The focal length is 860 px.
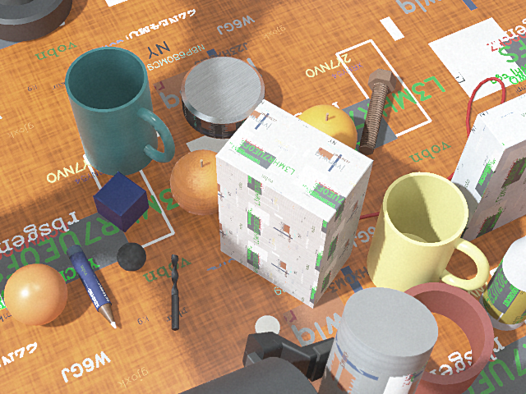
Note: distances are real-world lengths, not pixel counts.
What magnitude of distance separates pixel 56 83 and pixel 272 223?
339 millimetres

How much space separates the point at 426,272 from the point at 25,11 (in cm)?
50.2

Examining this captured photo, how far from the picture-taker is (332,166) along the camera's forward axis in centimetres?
67.0

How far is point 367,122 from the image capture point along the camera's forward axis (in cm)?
87.4

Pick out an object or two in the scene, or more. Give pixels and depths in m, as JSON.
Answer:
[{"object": "mug", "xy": [122, 126], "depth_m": 0.788}]

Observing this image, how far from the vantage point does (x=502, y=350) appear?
2.542 feet

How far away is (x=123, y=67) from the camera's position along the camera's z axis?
821 millimetres

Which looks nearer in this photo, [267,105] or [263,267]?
[267,105]

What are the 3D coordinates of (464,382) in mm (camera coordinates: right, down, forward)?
(167, 154, 717)

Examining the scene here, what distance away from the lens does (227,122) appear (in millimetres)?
854

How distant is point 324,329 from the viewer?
2.564 ft

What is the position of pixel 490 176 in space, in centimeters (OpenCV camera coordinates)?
(18.8, -1.7, 71.5)

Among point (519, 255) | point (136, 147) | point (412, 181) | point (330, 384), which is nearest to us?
point (330, 384)

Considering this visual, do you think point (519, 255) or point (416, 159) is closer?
point (519, 255)

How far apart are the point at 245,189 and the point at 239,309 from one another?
0.492 ft

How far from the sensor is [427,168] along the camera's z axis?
0.869 m

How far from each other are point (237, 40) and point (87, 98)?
0.193 meters

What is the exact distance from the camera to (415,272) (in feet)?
2.443
